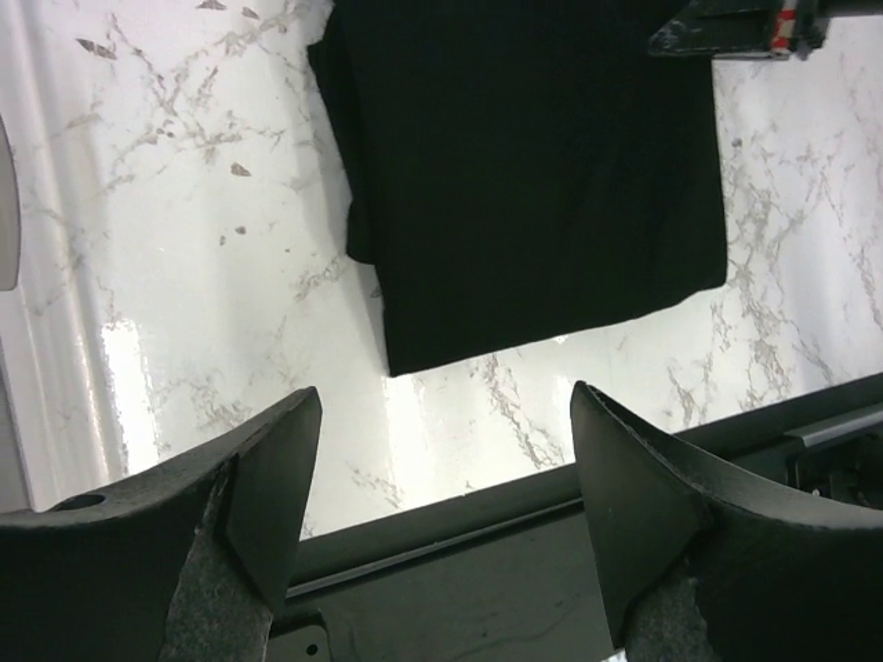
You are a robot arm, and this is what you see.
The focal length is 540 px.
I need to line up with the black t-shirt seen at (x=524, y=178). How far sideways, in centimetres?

It's 5.1cm right.

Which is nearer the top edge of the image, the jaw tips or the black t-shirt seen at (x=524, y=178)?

The black t-shirt seen at (x=524, y=178) is nearer the top of the image than the jaw tips.

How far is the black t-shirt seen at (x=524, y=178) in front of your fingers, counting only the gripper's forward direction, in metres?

I'd say 0.219m.

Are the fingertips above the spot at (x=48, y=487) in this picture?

Yes.

